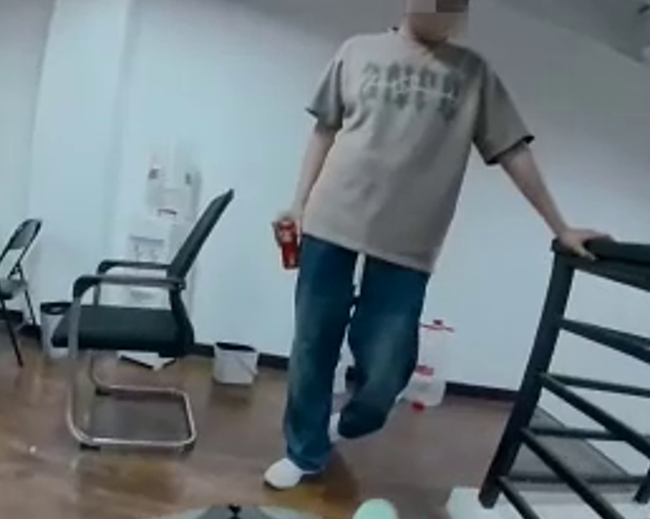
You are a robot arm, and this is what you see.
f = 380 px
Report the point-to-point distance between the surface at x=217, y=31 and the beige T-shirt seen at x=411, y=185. approximately 175 cm
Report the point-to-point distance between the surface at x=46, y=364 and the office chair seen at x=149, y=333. approximately 98 cm
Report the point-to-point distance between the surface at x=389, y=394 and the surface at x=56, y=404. approximately 132 cm
